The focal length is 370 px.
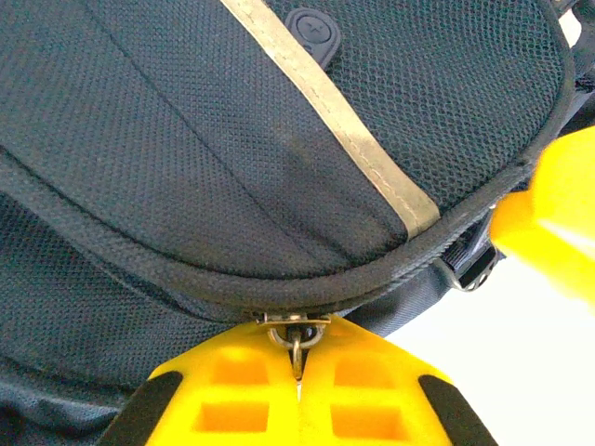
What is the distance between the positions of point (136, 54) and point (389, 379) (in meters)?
0.09

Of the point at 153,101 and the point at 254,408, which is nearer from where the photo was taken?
the point at 254,408

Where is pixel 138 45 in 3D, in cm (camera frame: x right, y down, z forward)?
(-3.7, -4.1, 8.5)

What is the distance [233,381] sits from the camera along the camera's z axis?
0.212 ft

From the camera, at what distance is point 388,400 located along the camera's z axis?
58mm

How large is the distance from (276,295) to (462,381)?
0.26m

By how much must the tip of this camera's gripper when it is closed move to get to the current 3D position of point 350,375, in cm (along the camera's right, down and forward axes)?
(0.9, -0.1, -2.7)

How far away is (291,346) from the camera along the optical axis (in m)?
0.07

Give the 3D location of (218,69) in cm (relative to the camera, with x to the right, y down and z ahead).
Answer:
(-1.8, -3.6, 8.6)

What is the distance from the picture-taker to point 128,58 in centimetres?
8.5

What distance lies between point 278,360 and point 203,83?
6.4cm

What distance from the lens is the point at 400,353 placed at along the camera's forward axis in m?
0.07

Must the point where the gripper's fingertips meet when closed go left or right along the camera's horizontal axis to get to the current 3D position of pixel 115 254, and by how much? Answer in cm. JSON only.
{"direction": "left", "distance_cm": 3.7}

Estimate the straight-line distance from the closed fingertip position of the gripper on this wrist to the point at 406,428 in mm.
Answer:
44

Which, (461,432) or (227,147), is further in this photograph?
(227,147)

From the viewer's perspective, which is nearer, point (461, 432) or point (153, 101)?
point (461, 432)

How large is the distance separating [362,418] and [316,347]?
1.7 centimetres

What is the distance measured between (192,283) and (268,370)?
0.02 m

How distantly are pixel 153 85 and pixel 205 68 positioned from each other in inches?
0.50

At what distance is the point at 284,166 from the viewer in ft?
0.27

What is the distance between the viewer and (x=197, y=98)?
0.280 ft

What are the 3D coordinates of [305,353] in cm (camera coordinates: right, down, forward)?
(0.2, 2.6, 7.2)

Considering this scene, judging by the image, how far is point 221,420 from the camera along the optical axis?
60 mm

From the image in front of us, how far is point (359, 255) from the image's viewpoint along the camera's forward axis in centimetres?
8.0
